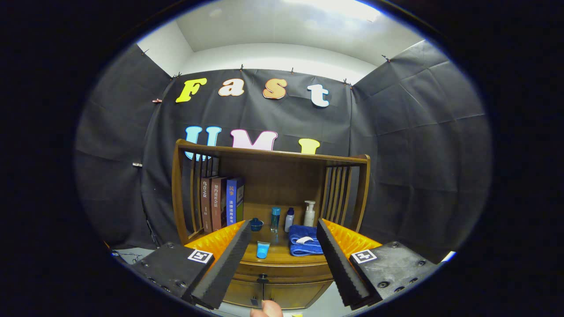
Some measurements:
Question: Looking at this photo, is the spot at pixel (336, 63) farther from the camera than the spot at pixel (280, 108)?
A. Yes
B. No
Answer: A

Question: Looking at this photo, is the spot at pixel (317, 64) farther from the camera than the spot at pixel (243, 257)?
A. Yes
B. No
Answer: A

Question: Looking at this photo, is the spot at pixel (276, 91) farther from the camera than the spot at pixel (333, 199)?
A. No
B. Yes
Answer: B

Question: How far from the camera would you say the spot at pixel (197, 131) is?
A. 21.3 inches
B. 37.1 inches
C. 12.2 inches
Answer: B

Question: how far between the spot at pixel (197, 131) and the spot at pixel (243, 257)
A. 71.6 inches
B. 40.4 inches
Answer: B

Question: I'd like to know the distance between the spot at pixel (280, 108) and the spot at pixel (333, 199).
A. 71.2 inches
B. 306.2 inches
C. 34.4 inches
D. 147.7 inches
Answer: C

Question: how far apart the spot at pixel (276, 91) and the spot at pixel (317, 64)
A. 15.2 inches
B. 28.6 inches
Answer: B

